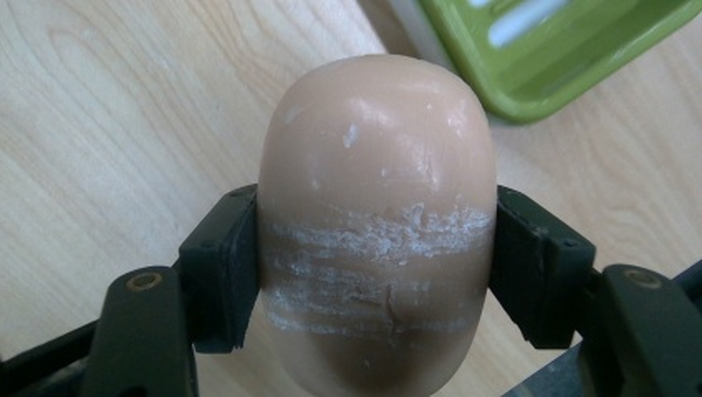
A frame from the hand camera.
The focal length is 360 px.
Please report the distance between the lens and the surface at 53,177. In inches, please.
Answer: I'd estimate 5.6 inches.
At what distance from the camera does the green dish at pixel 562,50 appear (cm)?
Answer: It's 13.4 centimetres away.
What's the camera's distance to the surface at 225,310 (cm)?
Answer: 7.0 centimetres, roughly.
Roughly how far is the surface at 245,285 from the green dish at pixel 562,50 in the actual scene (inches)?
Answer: Roughly 5.4 inches in a straight line.
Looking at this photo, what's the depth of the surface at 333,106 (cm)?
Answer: Depth: 7.3 centimetres.
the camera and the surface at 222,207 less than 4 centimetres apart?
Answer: no
